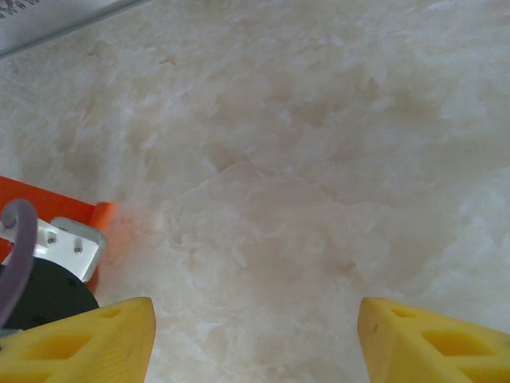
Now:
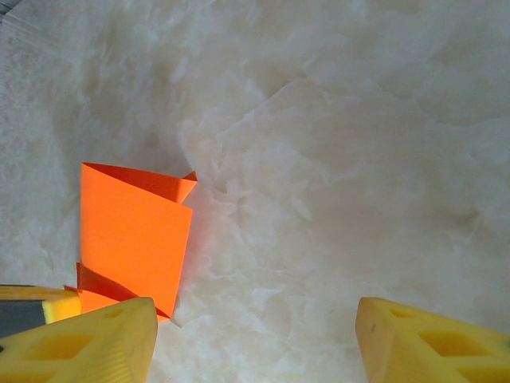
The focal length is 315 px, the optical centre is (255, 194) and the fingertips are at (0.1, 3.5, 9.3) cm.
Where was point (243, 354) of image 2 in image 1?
[186, 380]
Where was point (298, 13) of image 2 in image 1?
[245, 113]
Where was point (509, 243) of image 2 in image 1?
[372, 285]
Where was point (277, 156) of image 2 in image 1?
[223, 217]
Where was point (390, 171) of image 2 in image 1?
[302, 233]
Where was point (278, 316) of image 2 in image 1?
[217, 345]
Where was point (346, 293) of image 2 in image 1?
[269, 324]
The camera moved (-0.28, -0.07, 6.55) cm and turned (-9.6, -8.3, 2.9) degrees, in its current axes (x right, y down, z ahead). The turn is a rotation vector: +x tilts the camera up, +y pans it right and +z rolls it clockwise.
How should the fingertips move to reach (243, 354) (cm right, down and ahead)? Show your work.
In image 1: (186, 380)
Lens distortion: small
Without the rotation = (186, 380) rotated by (9.6, 8.3, -2.9) degrees = (243, 314)
Shift in y = 314 - 354 = -40 px
Pixels from centre = 314 - 194 = 120 px
Depth = (focal length · move down - pixels from centre · move ahead) / shift = (315 · (-0.07) - 120 · 6.55) / (-40) = (-22.05 - 786) / (-40) = -808.05 / (-40) = 20.2 cm
Right of the camera = (x - centre x) · depth / focal length = (243 - 255) · 20.2 / 315 = -0.8 cm
Down from the camera = (y - centre y) · depth / focal length = (354 - 194) · 20.2 / 315 = 10.3 cm
Offset = (right, down, depth) - fingertips = (-0.8, 10.3, 20.2) - (0.1, 3.5, 9.3) = (-0.9, 6.8, 10.9) cm
If I closed now, would that point be between the fingertips? no
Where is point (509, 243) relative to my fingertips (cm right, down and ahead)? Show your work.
In image 1: (372, 285)
Lens distortion: small
Without the rotation = (372, 285) rotated by (9.6, 8.3, -2.9) degrees = (426, 227)
Shift in x = 426 - 509 = -83 px
Pixels from centre = 426 - 255 = 171 px
Depth = (focal length · move right - pixels from centre · move ahead) / shift = (315 · (-0.28) - 171 · 6.55) / (-83) = (-88.2 - 1120.05) / (-83) = -1208.25 / (-83) = 14.6 cm
Right of the camera ≈ 12.0 cm
Down from the camera ≈ 2.3 cm
Offset = (right, down, depth) - fingertips = (12.0, 2.3, 14.6) - (0.1, 3.5, 9.3) = (11.9, -1.2, 5.3) cm
If I closed now, would that point be between the fingertips? no
